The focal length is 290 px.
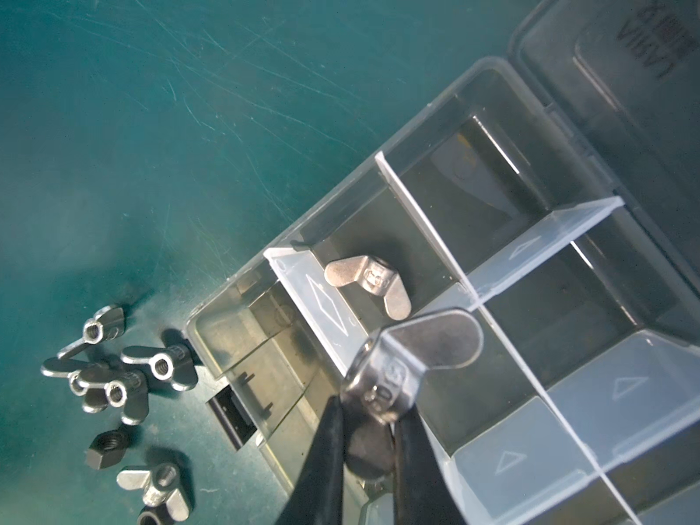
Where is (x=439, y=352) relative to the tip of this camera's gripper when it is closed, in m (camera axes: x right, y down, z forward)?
(0.023, -0.025, -0.017)

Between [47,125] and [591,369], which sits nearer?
[591,369]

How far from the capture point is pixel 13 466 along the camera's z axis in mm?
253

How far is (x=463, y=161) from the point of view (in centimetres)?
16.7

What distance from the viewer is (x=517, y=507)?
4.76 inches

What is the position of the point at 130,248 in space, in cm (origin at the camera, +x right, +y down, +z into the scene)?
(-16.5, -1.0, 22.1)

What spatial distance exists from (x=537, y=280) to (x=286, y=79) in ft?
0.631

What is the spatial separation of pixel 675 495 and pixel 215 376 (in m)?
0.242

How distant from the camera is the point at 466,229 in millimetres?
168

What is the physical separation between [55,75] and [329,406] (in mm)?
322

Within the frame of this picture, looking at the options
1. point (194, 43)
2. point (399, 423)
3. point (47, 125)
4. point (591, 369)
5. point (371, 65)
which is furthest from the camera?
point (47, 125)

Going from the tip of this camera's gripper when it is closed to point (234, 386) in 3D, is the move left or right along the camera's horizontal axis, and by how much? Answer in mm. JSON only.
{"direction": "left", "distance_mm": 61}

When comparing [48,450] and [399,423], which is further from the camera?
[48,450]

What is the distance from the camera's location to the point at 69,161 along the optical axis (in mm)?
230

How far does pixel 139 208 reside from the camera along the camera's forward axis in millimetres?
218

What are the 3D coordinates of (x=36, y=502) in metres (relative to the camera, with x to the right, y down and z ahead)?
(-0.256, 0.183, 0.249)

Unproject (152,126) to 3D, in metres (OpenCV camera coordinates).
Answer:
(-0.145, -0.093, 0.213)

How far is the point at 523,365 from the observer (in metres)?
0.122

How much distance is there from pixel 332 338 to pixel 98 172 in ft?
0.741

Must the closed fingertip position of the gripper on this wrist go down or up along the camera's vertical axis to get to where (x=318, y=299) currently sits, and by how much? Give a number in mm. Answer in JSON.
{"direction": "up", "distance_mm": 30}

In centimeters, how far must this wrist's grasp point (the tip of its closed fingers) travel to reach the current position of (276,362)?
10.6

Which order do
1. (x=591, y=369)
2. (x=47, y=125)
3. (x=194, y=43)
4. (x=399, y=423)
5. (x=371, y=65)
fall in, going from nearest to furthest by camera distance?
(x=399, y=423) → (x=591, y=369) → (x=371, y=65) → (x=194, y=43) → (x=47, y=125)

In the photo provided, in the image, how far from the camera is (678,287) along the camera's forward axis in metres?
0.124

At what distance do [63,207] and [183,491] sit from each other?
0.221 meters

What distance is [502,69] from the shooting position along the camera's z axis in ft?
0.406

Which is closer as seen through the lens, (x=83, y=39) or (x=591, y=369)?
(x=591, y=369)

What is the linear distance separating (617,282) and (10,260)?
1.412ft
